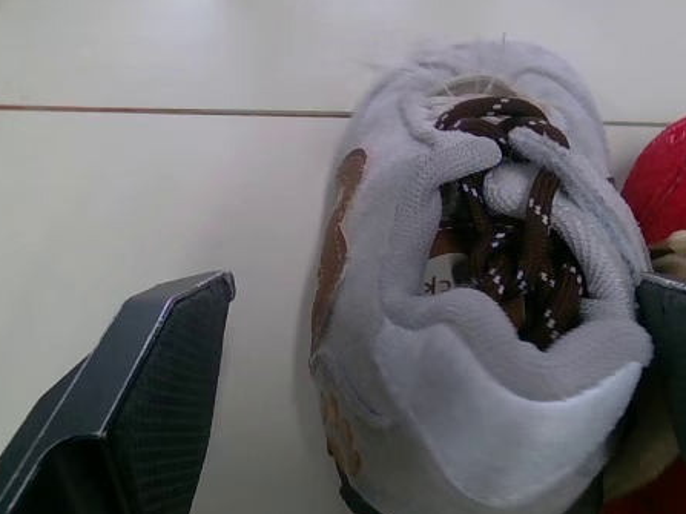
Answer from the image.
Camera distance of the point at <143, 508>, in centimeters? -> 6.6 cm
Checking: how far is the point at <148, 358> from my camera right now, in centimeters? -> 7.0 cm
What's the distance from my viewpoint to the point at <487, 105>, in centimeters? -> 11.3 cm
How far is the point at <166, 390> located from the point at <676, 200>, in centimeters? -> 10.6 cm
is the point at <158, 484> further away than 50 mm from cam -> yes
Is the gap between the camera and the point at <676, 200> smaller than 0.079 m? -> no
